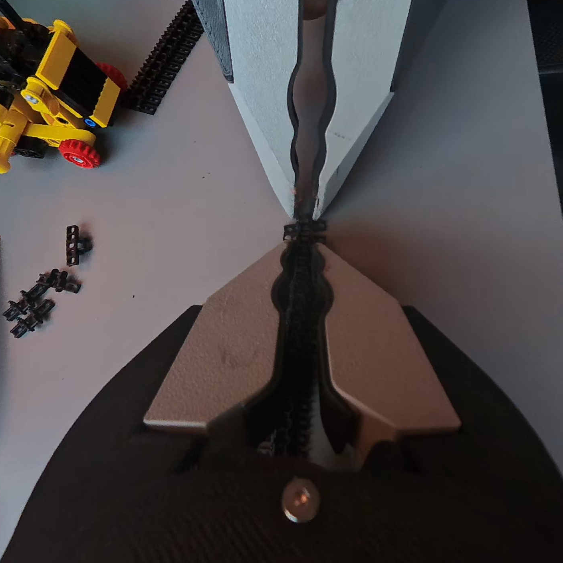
Is it pixel (419, 96) or pixel (470, 441) that's farther from the camera? pixel (419, 96)
Between pixel (405, 396) and pixel (448, 331), how much farther out is the latter? about 0.076 m
I want the one farther from the camera, pixel (131, 378) or pixel (76, 191). pixel (76, 191)
Depth of pixel (326, 302) from the viewer? about 0.101 m
